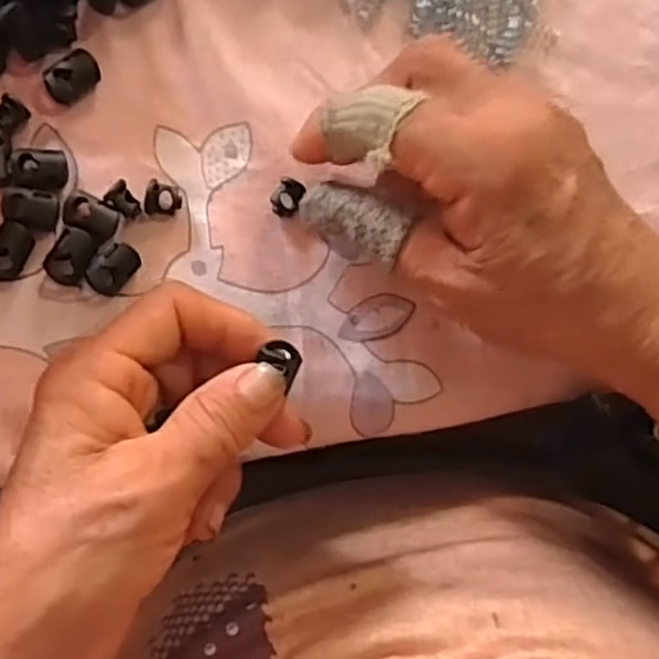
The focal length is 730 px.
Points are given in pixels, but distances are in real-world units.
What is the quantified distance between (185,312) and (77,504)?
0.231ft

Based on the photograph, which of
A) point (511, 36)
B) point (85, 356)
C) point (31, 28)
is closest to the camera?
point (85, 356)

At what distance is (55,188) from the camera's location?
26.4 centimetres

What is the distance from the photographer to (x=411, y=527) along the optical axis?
302 mm

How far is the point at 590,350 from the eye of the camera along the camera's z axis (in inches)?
9.74

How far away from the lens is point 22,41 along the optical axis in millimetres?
264

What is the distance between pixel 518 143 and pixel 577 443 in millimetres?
149

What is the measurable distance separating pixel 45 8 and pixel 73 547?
0.645ft

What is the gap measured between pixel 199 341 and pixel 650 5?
254 millimetres

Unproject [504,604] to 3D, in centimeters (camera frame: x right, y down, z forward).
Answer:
(5.8, 9.5, 25.7)

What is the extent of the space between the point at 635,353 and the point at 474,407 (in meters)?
0.079

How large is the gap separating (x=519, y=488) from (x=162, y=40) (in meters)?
0.247

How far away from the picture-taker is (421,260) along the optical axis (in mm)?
253

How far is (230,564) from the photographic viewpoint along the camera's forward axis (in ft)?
0.982

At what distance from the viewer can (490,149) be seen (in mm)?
224

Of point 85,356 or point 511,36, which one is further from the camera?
point 511,36

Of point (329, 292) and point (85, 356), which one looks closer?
point (85, 356)

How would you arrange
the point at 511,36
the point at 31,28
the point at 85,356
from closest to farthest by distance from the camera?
the point at 85,356 → the point at 31,28 → the point at 511,36

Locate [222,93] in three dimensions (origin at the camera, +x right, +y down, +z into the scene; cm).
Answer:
(-4.3, -9.2, 28.6)

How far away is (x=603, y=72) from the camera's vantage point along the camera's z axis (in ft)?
1.094

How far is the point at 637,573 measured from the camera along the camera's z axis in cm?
32.8

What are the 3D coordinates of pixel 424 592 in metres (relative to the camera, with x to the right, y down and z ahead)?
(0.032, 0.093, 0.262)
